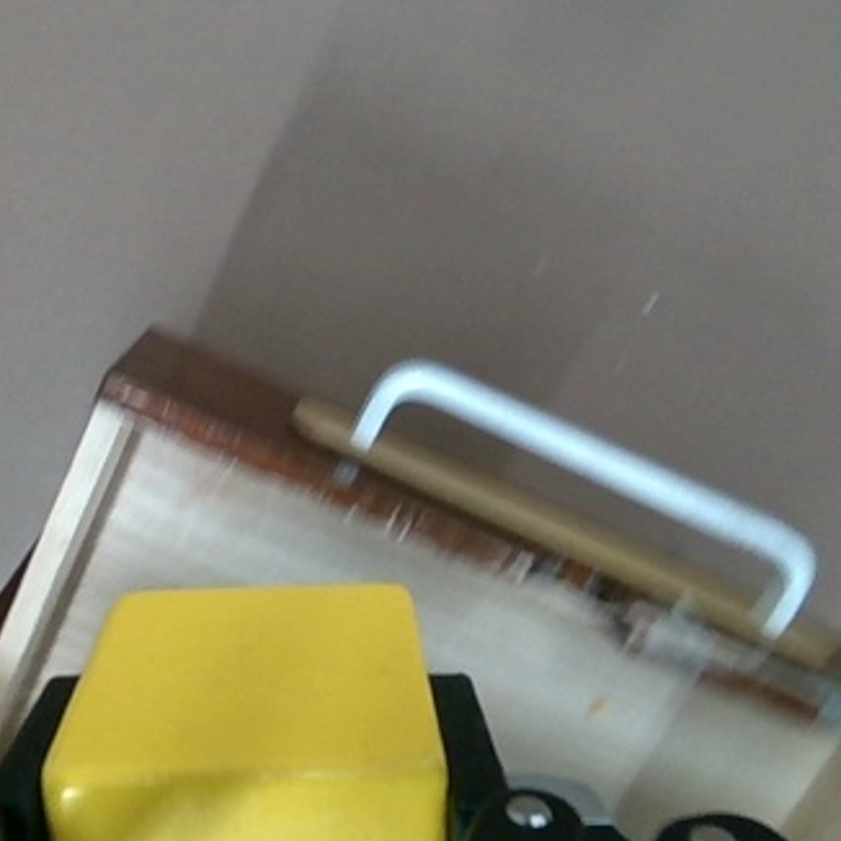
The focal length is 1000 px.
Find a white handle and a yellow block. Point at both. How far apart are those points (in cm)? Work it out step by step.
White handle: pixel (437, 385), depth ≈ 33.1 cm
Yellow block: pixel (248, 764), depth ≈ 11.9 cm
Difference across the image ≈ 6.0 cm
Depth difference = 33.1 − 11.9 = 21.2 cm
Total distance = √(difference across the image² + depth difference²) = √(6.0² + 21.2²) = 22.0 cm
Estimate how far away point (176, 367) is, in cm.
33.4
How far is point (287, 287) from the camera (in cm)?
47.2
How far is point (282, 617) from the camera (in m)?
0.152
